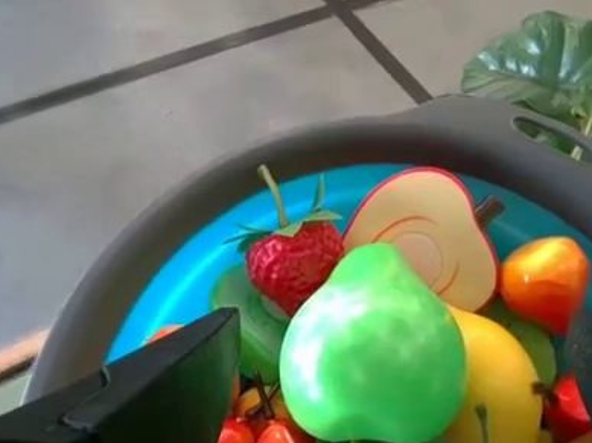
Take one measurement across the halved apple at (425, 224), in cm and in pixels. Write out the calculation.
Real size ≈ 5.0 cm
Endpoints: (368, 194), (497, 264)
Size in pixels = sqrt((497 - 368)^2 + (264 - 194)^2) = 147 px
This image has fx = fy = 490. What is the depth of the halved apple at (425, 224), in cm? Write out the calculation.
Distance from the camera = focal length * real size / size in pixels = 490 * 5.0 / 147 = 16.7 cm
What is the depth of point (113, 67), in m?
1.689
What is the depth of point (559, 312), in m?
0.169
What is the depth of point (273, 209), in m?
0.175
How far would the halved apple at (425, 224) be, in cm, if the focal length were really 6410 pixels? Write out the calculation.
Distance from the camera = focal length * real size / size in pixels = 6410 * 5.0 / 147 = 218.0 cm
